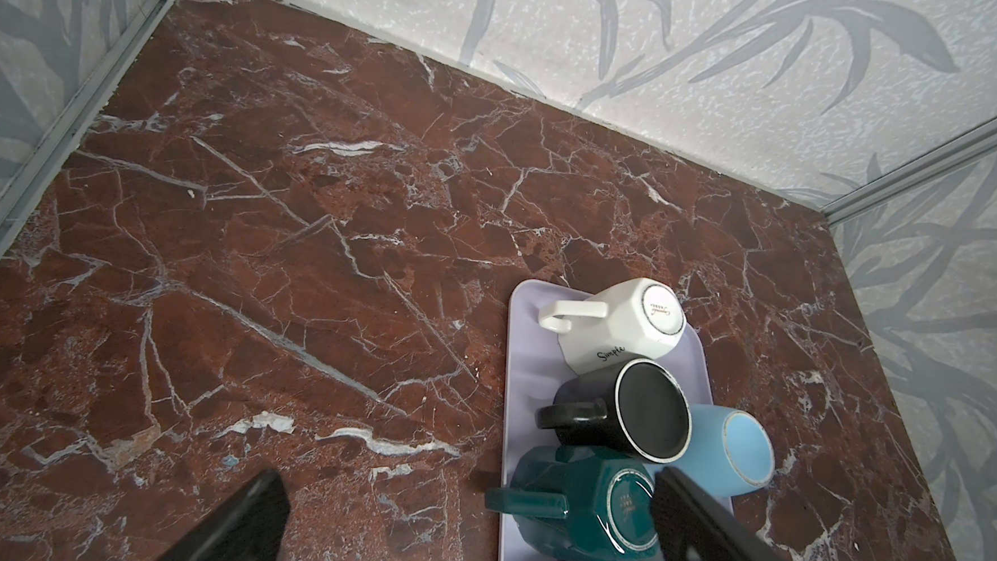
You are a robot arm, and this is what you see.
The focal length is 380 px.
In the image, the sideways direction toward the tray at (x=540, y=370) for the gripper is right.
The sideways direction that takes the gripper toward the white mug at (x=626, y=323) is right.
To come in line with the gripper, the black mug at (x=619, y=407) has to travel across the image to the left.
